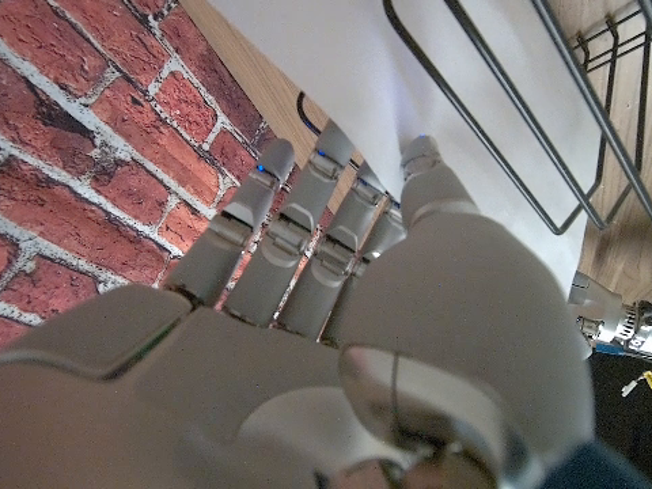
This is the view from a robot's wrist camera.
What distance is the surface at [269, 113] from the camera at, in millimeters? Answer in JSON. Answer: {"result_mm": 520}
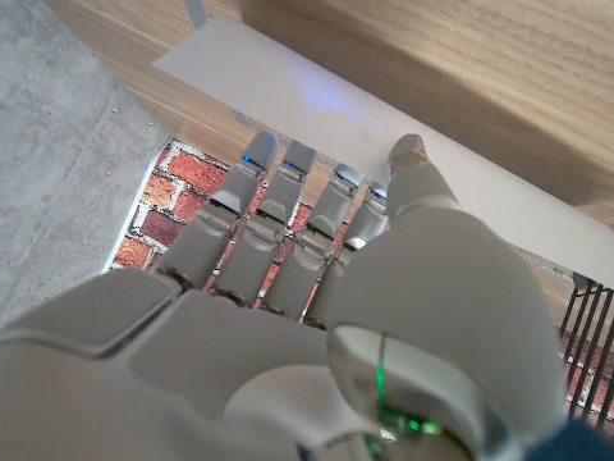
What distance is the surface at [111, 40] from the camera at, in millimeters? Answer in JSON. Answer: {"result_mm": 329}
